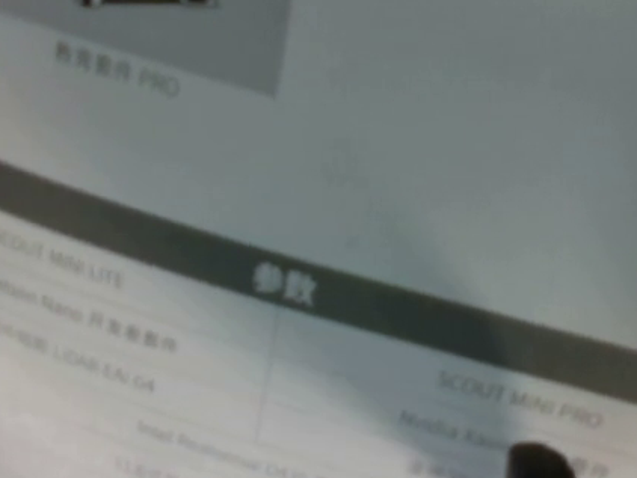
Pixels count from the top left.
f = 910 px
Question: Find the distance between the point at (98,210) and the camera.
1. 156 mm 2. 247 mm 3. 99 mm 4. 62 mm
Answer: 1

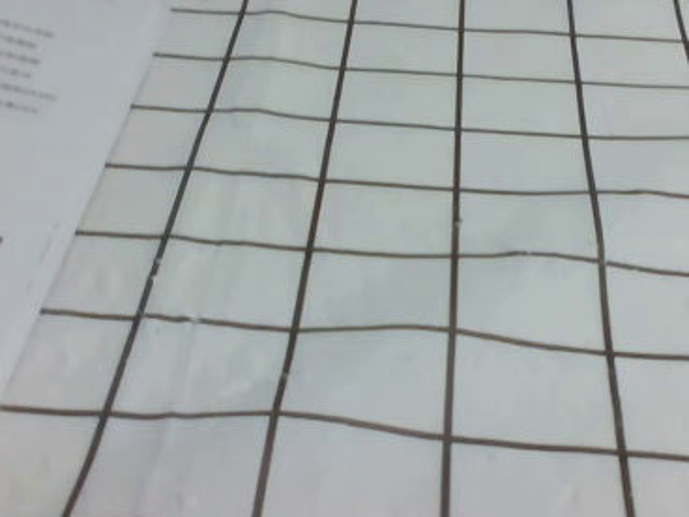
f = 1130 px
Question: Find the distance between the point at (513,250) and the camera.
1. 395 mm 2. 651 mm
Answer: 1

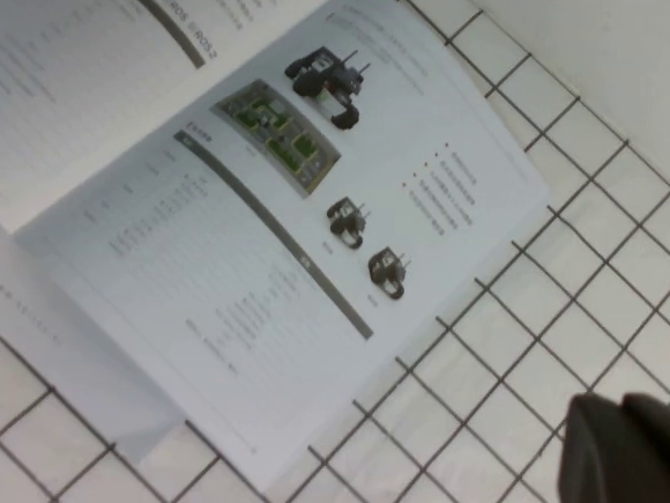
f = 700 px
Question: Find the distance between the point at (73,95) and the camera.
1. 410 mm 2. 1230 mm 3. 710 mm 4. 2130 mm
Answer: 1

